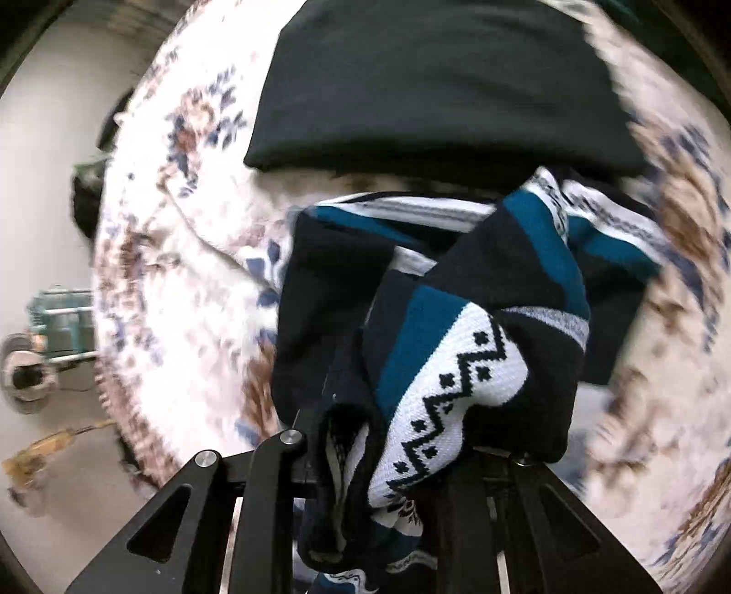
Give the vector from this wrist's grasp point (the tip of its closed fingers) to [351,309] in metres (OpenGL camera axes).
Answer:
(-0.014, 0.037, -0.063)

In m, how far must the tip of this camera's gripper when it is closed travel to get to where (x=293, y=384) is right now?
0.101

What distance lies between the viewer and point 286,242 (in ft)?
0.780

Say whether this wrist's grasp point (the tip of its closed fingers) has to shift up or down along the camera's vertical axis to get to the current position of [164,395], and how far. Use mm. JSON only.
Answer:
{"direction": "down", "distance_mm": 96}

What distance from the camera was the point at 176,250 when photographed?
1.025 ft

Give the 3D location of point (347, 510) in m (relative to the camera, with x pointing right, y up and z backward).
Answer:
(-0.007, -0.059, -0.069)

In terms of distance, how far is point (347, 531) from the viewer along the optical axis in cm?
6.9

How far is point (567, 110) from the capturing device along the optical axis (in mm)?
133

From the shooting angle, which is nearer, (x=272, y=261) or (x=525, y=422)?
(x=525, y=422)

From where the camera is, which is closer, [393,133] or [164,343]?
[393,133]

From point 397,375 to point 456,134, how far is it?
6.93 inches

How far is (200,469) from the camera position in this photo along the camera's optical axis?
6.3cm

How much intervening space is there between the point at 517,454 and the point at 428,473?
1.25 inches

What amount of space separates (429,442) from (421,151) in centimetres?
18.6

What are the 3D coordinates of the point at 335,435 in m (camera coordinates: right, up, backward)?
(-0.010, -0.038, -0.080)

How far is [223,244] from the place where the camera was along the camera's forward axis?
0.883 feet

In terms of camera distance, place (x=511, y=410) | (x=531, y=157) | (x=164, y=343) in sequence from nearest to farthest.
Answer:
(x=511, y=410)
(x=531, y=157)
(x=164, y=343)

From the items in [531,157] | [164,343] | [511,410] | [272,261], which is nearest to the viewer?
[511,410]

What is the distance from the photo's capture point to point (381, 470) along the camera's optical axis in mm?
66

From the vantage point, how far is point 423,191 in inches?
7.88

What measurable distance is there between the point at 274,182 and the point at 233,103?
16.9cm

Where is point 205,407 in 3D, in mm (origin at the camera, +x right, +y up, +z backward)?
(-212, -126, -308)

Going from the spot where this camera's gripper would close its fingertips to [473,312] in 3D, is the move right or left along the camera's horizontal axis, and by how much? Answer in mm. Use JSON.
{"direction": "right", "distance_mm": 21}

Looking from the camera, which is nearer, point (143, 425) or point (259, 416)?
point (259, 416)

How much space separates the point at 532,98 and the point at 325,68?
7.44 inches

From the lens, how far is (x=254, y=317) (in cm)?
26.3

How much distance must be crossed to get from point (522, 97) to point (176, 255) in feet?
1.370
